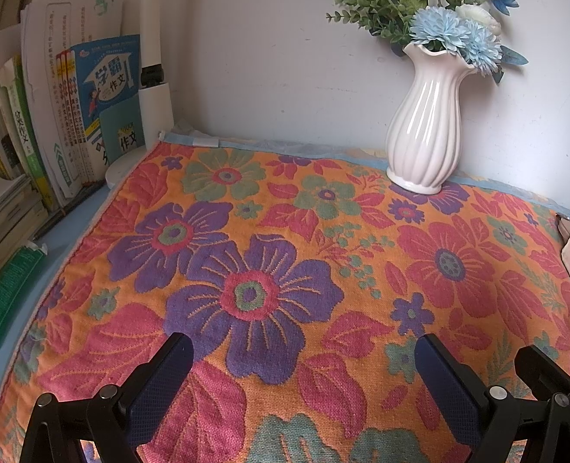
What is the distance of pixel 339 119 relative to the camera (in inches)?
14.62

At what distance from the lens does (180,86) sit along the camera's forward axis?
36.0 cm

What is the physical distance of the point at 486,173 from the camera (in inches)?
14.53

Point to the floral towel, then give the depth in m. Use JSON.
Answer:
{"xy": [287, 272], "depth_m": 0.184}

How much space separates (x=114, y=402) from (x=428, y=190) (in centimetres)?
33.0

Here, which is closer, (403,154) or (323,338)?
(323,338)

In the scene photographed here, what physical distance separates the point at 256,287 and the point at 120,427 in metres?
0.131

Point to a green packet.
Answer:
(5,294)

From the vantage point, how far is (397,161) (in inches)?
10.89

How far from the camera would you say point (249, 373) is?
126 millimetres

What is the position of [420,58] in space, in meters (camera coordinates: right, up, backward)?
(0.135, 0.186, -0.209)

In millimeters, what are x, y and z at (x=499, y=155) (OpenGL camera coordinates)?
(370, 147, -343)

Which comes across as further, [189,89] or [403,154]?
[189,89]

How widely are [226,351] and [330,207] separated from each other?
0.163 m

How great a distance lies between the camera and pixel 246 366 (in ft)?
0.424

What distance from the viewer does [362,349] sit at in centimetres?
13.8

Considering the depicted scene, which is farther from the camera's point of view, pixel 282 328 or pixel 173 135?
pixel 173 135

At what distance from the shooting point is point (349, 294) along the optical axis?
0.170 meters

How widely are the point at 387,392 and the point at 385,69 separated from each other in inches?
15.14
